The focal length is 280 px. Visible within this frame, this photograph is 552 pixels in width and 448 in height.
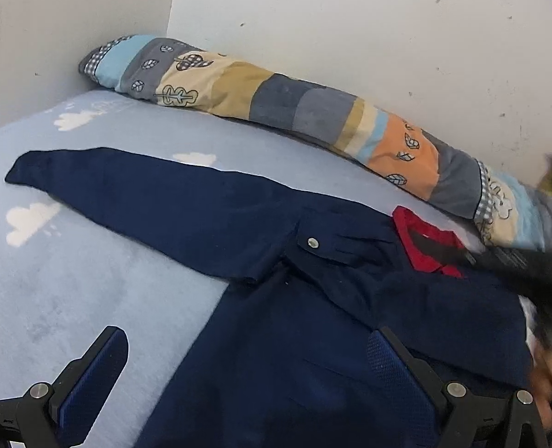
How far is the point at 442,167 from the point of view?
1.989 ft

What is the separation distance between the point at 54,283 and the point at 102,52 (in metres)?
0.84

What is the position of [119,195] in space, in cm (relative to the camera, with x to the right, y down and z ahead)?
(-21.9, -4.5, 35.4)

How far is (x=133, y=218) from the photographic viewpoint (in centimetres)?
32.9

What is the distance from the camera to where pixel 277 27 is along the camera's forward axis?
97.1 cm

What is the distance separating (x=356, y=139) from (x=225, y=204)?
0.39 m

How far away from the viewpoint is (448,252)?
0.46 metres

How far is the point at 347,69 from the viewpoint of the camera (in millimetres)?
1012

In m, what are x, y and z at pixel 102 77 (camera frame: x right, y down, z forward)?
(-0.527, -0.480, 0.681)

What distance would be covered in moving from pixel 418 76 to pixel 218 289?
114.7cm

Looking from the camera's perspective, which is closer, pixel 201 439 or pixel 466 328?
pixel 201 439

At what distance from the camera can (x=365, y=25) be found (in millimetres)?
883

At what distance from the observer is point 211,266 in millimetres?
302

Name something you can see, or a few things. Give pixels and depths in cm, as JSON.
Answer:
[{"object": "navy shirt", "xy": [287, 379], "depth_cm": 22.3}, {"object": "long patchwork bolster", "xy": [296, 109], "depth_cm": 63.7}, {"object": "red collar", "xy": [422, 261], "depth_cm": 41.8}]

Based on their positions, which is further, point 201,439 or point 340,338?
point 340,338

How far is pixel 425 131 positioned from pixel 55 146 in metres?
1.23

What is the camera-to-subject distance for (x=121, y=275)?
0.26 meters

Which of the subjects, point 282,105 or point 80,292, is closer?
point 80,292
